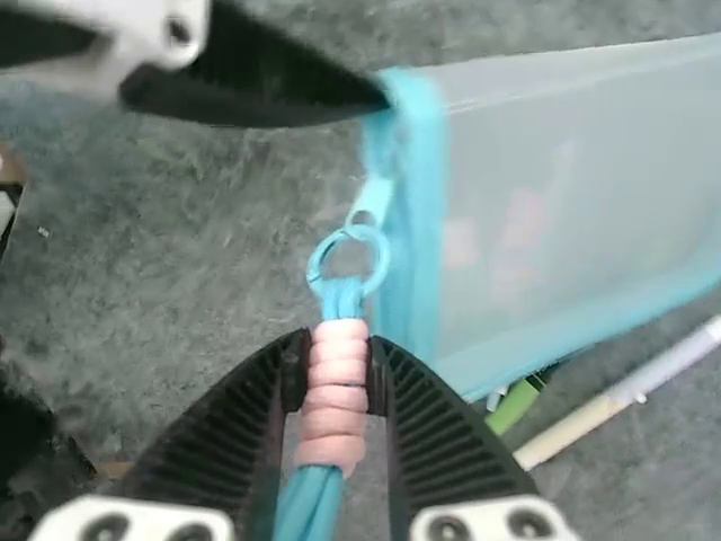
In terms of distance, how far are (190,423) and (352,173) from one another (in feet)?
0.56

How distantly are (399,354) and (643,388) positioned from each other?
0.22 m

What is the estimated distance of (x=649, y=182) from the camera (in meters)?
0.26

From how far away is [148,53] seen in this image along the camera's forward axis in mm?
96

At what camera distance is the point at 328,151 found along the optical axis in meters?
0.24

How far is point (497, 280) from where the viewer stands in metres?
0.25

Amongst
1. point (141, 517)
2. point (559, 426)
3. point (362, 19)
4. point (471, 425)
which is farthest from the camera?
point (559, 426)

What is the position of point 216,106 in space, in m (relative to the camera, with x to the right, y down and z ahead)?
(-0.035, -0.038, 0.116)

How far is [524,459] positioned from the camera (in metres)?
0.28

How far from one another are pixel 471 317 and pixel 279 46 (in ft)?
0.54

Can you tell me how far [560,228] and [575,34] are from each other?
3.75 inches

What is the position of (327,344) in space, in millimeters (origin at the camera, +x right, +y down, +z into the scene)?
(-11, 19, 133)

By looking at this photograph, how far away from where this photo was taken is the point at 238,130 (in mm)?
238

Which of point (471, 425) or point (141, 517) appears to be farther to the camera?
point (471, 425)

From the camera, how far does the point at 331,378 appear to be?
0.13 metres

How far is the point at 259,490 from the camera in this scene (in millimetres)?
87

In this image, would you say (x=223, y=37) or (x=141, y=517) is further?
(x=223, y=37)

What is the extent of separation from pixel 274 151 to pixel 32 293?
13.3 centimetres

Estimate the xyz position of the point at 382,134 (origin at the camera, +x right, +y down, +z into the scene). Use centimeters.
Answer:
(0.4, -4.6, 17.1)

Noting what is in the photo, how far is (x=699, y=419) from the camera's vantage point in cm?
29.3

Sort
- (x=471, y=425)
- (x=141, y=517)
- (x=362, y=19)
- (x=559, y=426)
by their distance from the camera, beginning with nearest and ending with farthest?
1. (x=141, y=517)
2. (x=471, y=425)
3. (x=362, y=19)
4. (x=559, y=426)

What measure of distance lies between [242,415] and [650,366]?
0.845 ft
